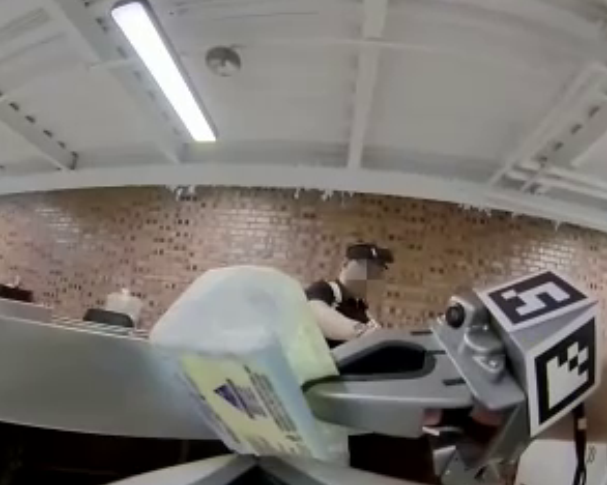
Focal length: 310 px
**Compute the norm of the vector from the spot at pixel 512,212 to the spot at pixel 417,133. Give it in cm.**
I get 118.4 cm.

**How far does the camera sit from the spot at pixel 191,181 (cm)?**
About 274.4 cm from the camera.

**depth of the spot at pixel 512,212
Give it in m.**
Close to 2.752 m.

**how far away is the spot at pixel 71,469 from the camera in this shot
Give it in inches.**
Close to 15.4 in.

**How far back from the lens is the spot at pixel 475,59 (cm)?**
Approximately 172.1 cm.

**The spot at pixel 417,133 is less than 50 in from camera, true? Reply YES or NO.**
NO.

